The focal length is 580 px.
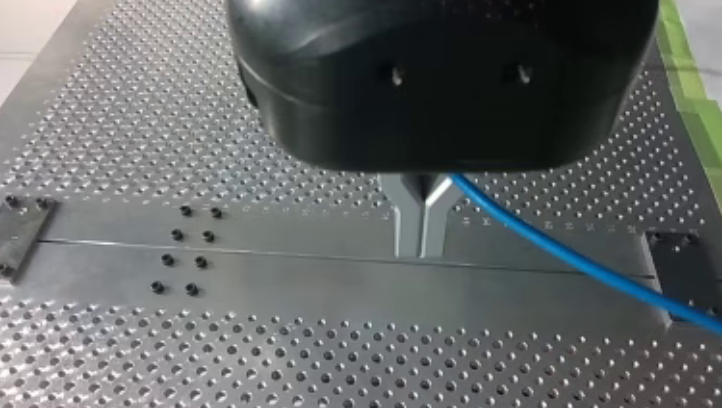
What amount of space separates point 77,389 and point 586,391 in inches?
15.74

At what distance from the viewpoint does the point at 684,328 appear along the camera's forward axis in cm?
49.2

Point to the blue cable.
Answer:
[578, 255]

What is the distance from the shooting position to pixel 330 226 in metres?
0.570

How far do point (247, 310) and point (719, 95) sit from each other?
60.9 cm

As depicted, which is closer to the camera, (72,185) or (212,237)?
(212,237)

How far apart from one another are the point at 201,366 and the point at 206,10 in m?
0.541

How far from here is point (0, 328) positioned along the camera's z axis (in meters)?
0.498

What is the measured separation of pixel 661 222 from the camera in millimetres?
571

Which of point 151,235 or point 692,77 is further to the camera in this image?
point 692,77

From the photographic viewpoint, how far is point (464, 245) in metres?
0.553

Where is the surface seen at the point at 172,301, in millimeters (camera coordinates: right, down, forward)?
(-165, 85, 514)

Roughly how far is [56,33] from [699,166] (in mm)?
801

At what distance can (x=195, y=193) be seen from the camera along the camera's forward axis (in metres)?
0.599

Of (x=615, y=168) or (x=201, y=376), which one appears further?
(x=615, y=168)

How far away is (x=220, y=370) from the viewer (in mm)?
470

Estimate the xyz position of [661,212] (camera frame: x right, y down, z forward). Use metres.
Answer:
(0.299, 0.009, 0.578)

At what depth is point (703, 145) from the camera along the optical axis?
644 millimetres
